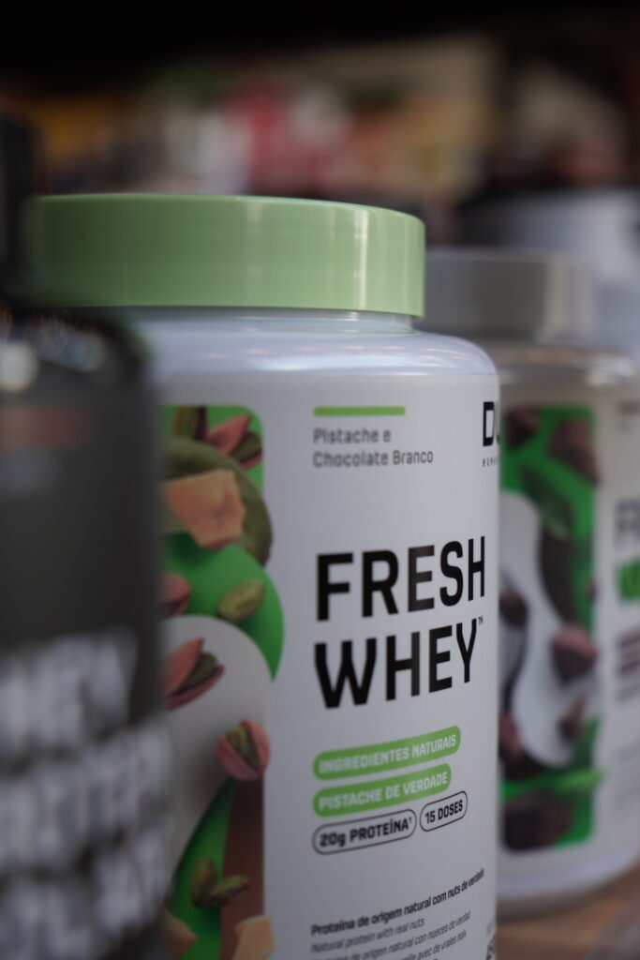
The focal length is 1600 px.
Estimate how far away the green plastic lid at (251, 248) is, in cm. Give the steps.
Endpoints: (28, 246), (425, 260)
Actual size ≈ 7.7 cm
Apparent size = √((425 - 28)² + (260 - 246)²) = 397 px
Distance from the camera = focal length · actual size / apparent size = 1600 · 7.7 / 397 = 31.0 cm
